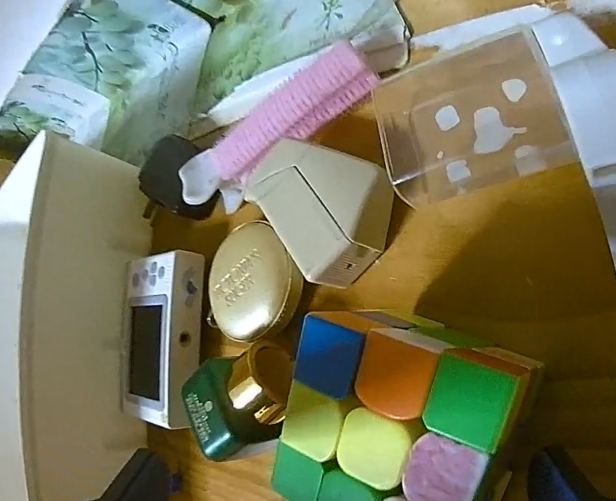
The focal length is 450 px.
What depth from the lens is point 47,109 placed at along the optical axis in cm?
40.4

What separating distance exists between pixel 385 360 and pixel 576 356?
0.067 meters

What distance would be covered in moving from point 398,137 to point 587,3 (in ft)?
0.321

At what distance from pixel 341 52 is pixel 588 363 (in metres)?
0.148

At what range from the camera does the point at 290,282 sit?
0.587 feet

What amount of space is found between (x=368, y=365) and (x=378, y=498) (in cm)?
3.2

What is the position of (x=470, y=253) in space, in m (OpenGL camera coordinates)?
(0.055, 0.000, -0.147)

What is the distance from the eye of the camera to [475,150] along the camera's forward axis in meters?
0.152

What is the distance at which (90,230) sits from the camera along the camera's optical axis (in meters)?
0.239

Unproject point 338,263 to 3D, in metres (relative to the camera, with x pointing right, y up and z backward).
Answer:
(0.011, -0.004, -0.158)

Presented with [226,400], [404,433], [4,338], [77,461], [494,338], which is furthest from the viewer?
[4,338]

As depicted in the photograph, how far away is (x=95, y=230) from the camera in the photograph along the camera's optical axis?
0.241 m

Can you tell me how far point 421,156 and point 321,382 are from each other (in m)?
0.099

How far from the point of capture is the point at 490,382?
83 mm

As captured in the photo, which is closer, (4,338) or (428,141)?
(428,141)

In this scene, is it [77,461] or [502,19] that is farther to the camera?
[77,461]

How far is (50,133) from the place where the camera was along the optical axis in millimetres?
223

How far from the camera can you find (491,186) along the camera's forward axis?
0.480 feet

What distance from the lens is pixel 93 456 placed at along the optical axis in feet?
0.705

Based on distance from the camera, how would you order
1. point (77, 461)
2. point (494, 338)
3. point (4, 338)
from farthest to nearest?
point (4, 338), point (77, 461), point (494, 338)

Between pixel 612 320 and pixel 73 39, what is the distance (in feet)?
1.250

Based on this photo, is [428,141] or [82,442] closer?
[428,141]

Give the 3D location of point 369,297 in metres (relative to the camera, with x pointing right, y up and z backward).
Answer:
(0.023, -0.018, -0.170)
